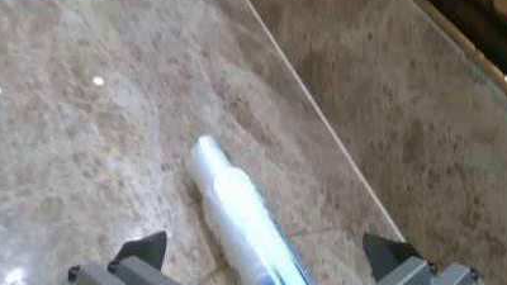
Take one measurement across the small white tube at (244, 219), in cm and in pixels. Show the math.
True size ≈ 3.7 cm
Endpoints: (216, 236), (265, 207)
Apparent size = √((265 - 216)² + (236 - 207)²) = 57 px
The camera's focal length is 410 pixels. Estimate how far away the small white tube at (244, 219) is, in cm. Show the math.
Distance from the camera = focal length · true size / apparent size = 410 · 3.7 / 57 = 26.6 cm
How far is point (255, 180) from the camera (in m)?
0.340
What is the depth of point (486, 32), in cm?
28.1
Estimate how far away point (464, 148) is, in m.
0.298
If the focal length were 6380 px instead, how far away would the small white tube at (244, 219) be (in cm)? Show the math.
Distance from the camera = focal length · true size / apparent size = 6380 · 3.7 / 57 = 414.1 cm
